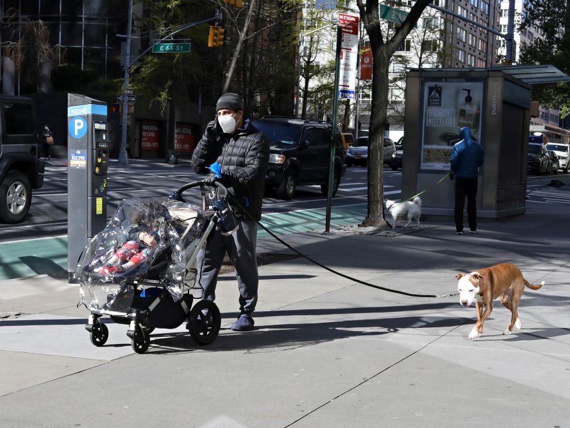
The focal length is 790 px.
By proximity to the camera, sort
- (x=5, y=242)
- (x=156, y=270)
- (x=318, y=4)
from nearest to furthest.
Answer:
(x=156, y=270) → (x=5, y=242) → (x=318, y=4)

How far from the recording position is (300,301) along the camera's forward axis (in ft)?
26.6

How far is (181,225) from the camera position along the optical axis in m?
6.06

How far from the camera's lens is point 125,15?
49.6 metres

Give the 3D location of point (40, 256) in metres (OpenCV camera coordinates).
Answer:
(-3.26, 0.56, 10.56)

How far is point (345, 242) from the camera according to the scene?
13.0 metres

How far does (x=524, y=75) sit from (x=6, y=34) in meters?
38.6

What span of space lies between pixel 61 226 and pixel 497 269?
8860 mm

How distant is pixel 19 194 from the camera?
13825 mm

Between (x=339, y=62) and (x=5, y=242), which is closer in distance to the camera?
(x=5, y=242)

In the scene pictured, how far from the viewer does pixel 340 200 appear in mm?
21647

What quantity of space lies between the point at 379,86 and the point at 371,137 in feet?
3.22

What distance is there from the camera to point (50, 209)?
1574 centimetres

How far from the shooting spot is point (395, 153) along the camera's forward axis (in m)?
42.9

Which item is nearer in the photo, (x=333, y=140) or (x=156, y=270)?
(x=156, y=270)

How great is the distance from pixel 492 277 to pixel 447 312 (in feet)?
4.51

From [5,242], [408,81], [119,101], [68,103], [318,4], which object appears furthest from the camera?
[318,4]

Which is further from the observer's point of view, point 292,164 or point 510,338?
point 292,164

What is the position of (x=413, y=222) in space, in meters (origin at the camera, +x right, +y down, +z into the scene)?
(2.68, 0.17, 16.53)

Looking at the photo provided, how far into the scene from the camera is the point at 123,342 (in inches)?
246

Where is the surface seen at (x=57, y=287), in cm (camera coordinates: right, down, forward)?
(-248, 80, 864)

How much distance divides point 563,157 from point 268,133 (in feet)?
123

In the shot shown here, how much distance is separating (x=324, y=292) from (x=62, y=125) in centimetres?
4021
